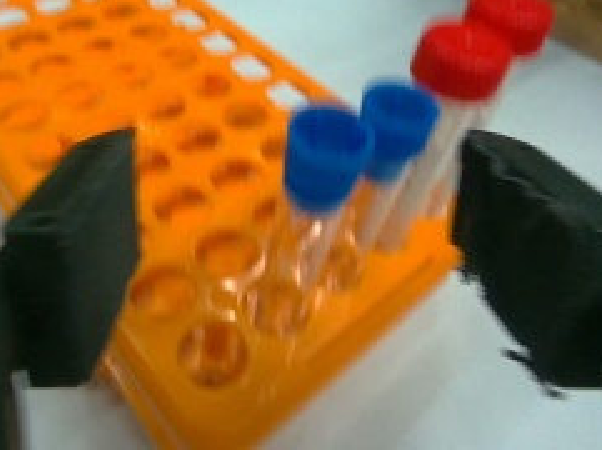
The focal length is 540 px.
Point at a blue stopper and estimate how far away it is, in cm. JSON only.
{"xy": [330, 138], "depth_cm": 10.7}
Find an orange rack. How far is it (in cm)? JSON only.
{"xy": [68, 46], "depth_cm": 23.0}
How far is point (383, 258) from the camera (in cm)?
16.4
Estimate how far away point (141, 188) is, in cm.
17.8
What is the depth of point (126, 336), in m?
0.140
